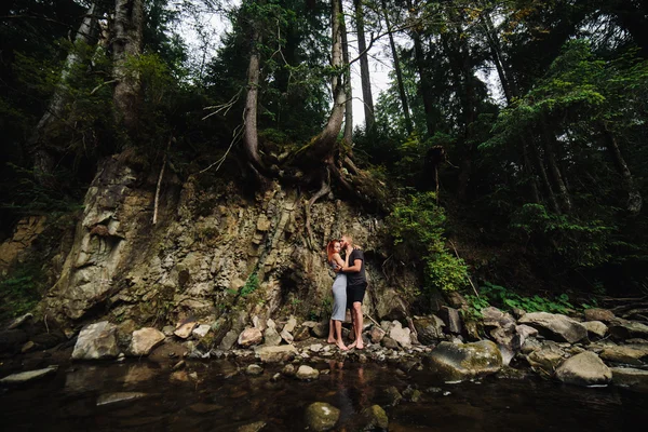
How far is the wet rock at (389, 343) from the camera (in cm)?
474.8
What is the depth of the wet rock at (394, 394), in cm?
298.4
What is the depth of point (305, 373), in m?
3.523
